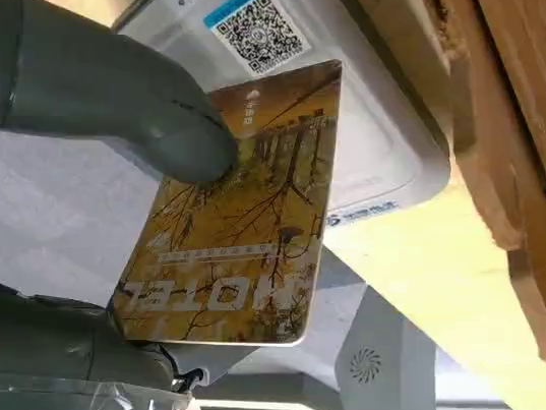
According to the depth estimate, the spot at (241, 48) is 13.5 centimeters from the camera.
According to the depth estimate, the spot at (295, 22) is 12.6 centimeters from the camera.
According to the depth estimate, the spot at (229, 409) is 361.9 centimeters from the camera.
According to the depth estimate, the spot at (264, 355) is 330.9 centimeters from the camera.
